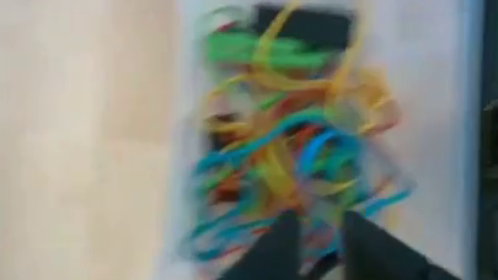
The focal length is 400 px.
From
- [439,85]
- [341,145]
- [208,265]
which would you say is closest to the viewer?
[341,145]

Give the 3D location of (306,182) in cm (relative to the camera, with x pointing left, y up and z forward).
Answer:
(-3.0, -2.2, 20.5)

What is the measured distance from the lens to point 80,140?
0.812 ft

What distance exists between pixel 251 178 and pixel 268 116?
34mm

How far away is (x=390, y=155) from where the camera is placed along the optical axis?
0.817ft

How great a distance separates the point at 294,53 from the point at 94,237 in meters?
0.160

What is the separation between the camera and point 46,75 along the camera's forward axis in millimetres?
253

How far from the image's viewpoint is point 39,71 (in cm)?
25.3

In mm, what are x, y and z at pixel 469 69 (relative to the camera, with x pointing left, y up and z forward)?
(-147, 47, 258)

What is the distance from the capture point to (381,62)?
258 mm

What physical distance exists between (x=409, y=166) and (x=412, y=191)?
0.62 inches

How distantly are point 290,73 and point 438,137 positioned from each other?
0.361 feet

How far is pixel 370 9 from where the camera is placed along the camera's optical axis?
0.862 ft

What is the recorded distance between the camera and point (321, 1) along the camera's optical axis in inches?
10.35

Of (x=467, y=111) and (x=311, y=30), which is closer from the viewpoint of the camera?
(x=311, y=30)

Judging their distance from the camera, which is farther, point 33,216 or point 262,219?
point 33,216

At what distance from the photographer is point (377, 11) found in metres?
0.263

